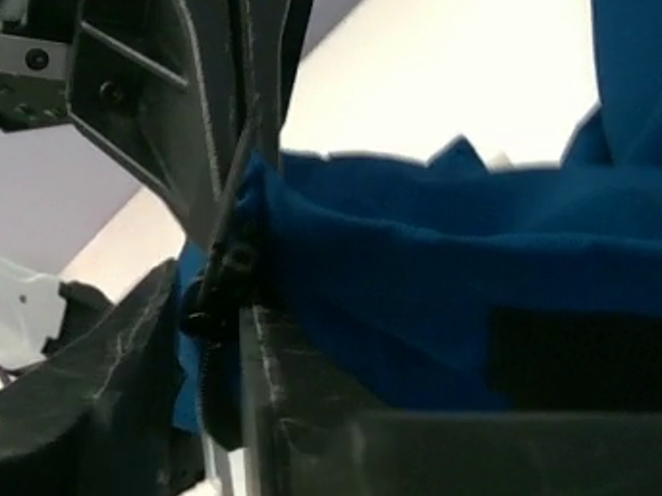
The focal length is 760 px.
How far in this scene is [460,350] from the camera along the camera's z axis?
149 millimetres

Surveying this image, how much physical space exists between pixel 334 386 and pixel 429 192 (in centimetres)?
8.5

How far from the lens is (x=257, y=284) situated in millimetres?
132

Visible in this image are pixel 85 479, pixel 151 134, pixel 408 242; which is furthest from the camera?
pixel 151 134

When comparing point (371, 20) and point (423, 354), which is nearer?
point (423, 354)

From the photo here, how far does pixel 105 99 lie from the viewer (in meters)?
0.175

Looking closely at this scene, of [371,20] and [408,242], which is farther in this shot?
[371,20]

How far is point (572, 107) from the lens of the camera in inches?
19.34

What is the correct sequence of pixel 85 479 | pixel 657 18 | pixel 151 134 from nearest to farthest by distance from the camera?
pixel 85 479 < pixel 151 134 < pixel 657 18

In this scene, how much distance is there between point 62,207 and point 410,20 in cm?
48.1

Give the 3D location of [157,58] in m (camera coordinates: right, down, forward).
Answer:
(-0.038, -0.041, 0.160)

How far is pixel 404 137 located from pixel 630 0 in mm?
185

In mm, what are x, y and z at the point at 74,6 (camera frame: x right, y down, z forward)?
(-65, -61, 183)

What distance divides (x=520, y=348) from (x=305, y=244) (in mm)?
47

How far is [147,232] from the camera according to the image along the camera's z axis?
0.830 m

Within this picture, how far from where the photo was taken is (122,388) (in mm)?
84

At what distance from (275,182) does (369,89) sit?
53.5cm

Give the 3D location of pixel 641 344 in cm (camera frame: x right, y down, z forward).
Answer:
(5.8, 1.8, 15.2)

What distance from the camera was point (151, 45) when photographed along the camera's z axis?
164 millimetres

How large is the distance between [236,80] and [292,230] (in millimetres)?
32

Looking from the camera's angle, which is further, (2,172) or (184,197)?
(2,172)

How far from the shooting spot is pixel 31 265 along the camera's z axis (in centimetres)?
94.0

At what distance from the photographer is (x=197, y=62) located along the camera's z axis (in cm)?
13.7
